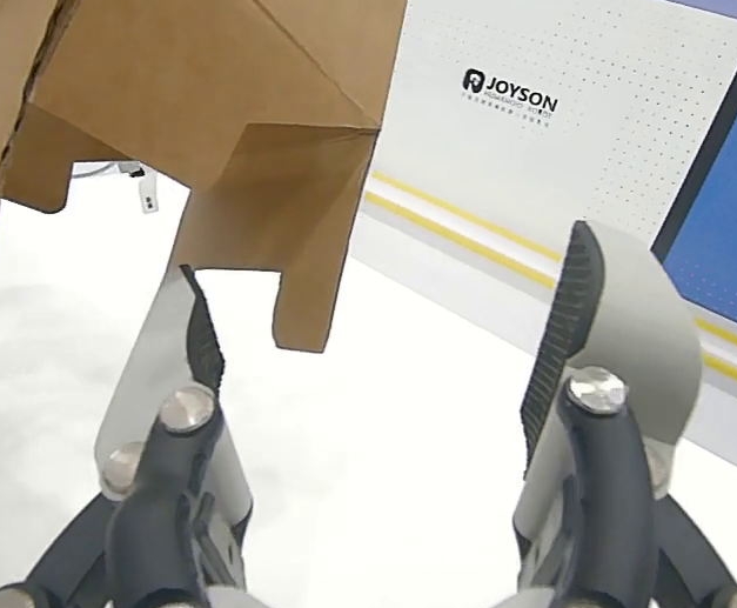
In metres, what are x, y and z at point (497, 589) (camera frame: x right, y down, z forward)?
(0.074, 0.167, 0.348)

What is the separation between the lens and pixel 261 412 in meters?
0.43

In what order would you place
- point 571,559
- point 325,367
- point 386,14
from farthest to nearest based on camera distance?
point 325,367 → point 386,14 → point 571,559

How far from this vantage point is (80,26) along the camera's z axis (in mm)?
93

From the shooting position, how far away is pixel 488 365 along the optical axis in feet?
1.74

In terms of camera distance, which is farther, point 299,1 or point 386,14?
point 386,14

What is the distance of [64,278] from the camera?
49.8cm

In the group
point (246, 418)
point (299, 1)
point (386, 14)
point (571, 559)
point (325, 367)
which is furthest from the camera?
point (325, 367)

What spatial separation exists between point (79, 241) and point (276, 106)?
490 mm

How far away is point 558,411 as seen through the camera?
8.3 cm

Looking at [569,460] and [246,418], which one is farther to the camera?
[246,418]

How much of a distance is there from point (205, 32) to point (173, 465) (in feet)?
0.25

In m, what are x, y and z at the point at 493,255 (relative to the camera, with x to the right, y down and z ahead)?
(0.527, -0.179, 2.481)

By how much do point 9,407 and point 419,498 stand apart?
0.870 feet

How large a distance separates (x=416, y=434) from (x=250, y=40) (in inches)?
14.37

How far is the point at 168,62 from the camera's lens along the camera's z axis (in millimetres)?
106

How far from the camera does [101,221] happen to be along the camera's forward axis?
0.58m

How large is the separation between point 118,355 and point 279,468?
15.2cm

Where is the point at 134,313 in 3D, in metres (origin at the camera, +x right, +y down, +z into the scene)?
(-0.192, 0.011, 0.481)

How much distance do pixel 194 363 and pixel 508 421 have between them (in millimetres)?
406

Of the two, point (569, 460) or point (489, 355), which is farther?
point (489, 355)

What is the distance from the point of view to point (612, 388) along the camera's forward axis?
0.08 meters

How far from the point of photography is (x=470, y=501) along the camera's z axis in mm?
399
